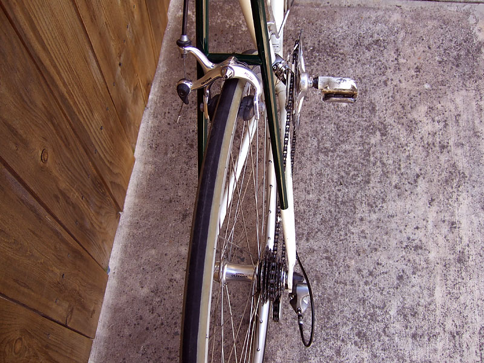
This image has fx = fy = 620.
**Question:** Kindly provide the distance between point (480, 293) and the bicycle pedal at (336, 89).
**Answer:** 46 centimeters.

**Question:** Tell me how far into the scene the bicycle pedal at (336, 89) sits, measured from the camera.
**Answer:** 100 centimeters.

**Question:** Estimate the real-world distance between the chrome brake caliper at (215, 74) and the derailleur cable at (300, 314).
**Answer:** 44 centimeters.

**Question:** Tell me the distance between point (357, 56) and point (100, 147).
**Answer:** 59 centimeters.

